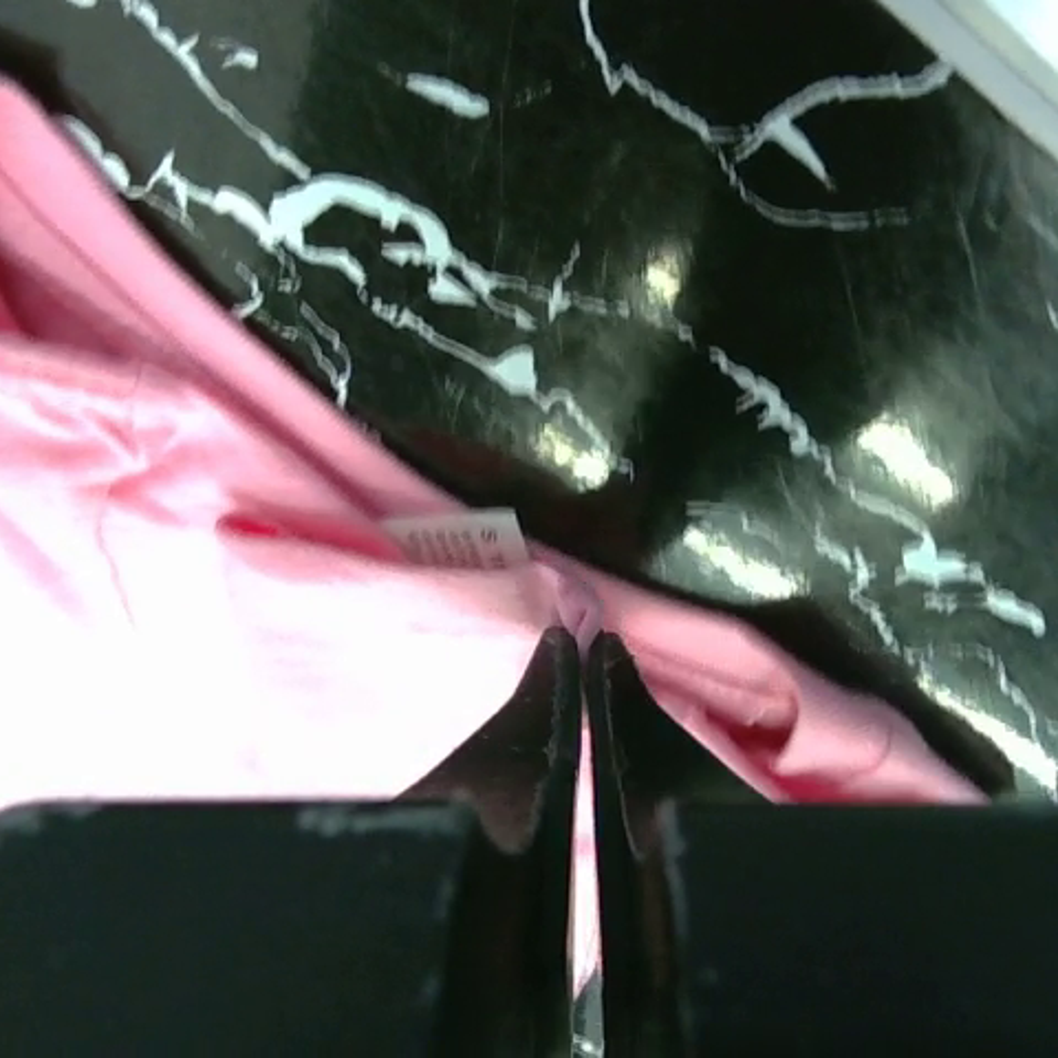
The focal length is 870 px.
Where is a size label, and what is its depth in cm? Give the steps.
Location: (477, 538)
Opposite edges: (402, 548), (523, 536)
Apparent size = √((523 − 402)² + (548 − 536)²) = 122 px
True size ≈ 2.2 cm
Distance = focal length × true size ÷ apparent size = 870 × 2.2 ÷ 122 = 15.7 cm
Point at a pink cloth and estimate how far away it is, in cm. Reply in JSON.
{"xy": [98, 450], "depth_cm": 14.8}
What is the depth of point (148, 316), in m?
0.140
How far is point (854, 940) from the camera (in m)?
0.031
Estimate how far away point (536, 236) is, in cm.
11.4
